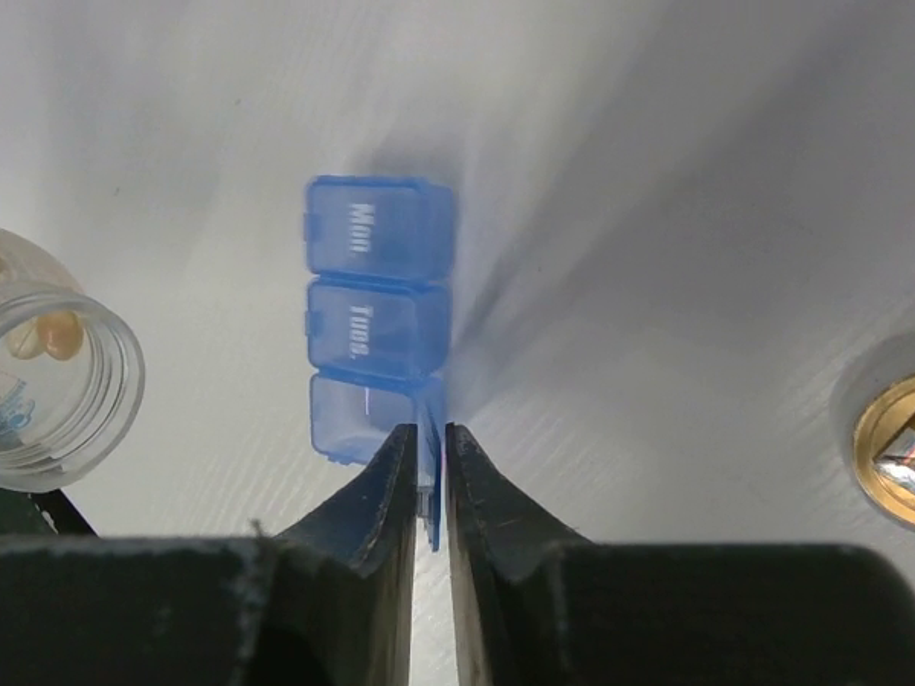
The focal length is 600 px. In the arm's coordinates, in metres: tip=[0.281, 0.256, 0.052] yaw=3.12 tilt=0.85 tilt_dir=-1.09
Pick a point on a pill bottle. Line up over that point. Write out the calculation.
Pill bottle: at (6, 285)
Where the gripper would land: (491, 406)
Offset right in the image ≈ -0.047 m
Offset up in the image ≈ 0.039 m
Image right, in the arm's axes = (cos(yaw), sin(yaw)) = (cos(3.12), sin(3.12)) = (-1.000, 0.022)
Image up, in the arm's axes = (-sin(yaw), cos(yaw)) = (-0.022, -1.000)
Move = offset right · image right + offset up · image up = -0.047 · (-1.000, 0.022) + 0.039 · (-0.022, -1.000) = (0.046, -0.040) m
Goal = tip + move = (0.281, 0.256) + (0.046, -0.040) = (0.327, 0.216) m
Length of the move = √(0.046² + (-0.040)²) = 0.061 m
Lined up already (within 0.02 m)? 0.061 ≥ 0.02, so no
